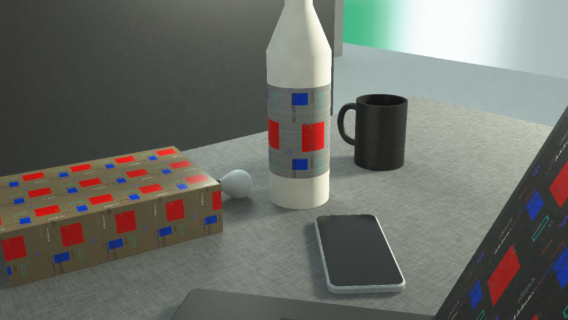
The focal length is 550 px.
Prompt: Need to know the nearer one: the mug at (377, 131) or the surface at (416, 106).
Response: The mug at (377, 131), it seems.

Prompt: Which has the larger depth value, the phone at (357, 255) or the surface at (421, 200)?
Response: Looks like the surface at (421, 200).

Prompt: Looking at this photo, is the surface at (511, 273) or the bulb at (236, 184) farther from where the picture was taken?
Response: The bulb at (236, 184), by depth.

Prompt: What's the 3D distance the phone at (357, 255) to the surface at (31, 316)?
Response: They're about 30.5 cm apart.

